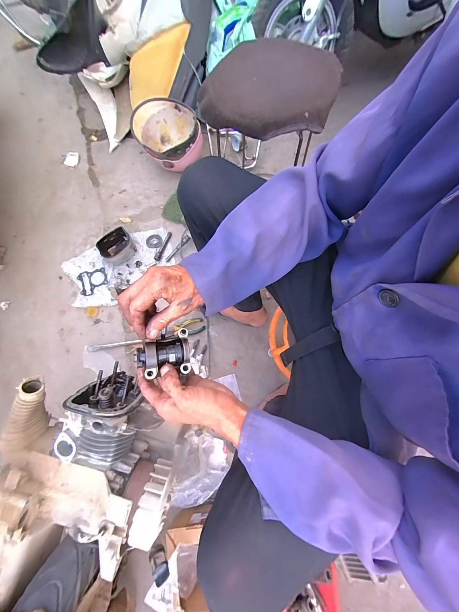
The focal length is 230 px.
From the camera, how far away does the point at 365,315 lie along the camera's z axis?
270mm

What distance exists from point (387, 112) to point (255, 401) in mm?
701

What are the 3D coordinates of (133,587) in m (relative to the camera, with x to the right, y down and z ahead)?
(-0.230, 0.677, 0.559)

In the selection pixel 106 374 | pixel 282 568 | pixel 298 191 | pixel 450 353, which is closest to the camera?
pixel 450 353

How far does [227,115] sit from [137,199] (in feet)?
1.80

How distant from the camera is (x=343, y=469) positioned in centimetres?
26.5

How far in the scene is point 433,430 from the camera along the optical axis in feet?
0.71

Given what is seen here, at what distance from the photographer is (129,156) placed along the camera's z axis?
3.124ft

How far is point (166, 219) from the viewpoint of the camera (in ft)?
2.96

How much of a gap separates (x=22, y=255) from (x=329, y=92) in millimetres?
1050

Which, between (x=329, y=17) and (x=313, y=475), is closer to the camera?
(x=313, y=475)

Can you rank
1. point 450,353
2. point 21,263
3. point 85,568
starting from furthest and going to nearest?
point 21,263, point 85,568, point 450,353

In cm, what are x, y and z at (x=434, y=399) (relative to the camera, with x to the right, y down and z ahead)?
(19.4, 8.9, 22.0)

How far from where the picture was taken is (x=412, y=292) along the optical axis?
0.612ft

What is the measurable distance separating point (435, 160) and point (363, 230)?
0.10m

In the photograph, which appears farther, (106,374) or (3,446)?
(106,374)

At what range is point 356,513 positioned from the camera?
0.24 metres

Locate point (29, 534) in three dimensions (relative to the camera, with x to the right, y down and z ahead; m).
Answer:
(-0.332, 0.378, 0.384)

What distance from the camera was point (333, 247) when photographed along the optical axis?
1.296 feet

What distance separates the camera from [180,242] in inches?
33.49

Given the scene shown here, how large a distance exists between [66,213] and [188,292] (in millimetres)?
878

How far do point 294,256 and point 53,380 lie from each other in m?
0.81
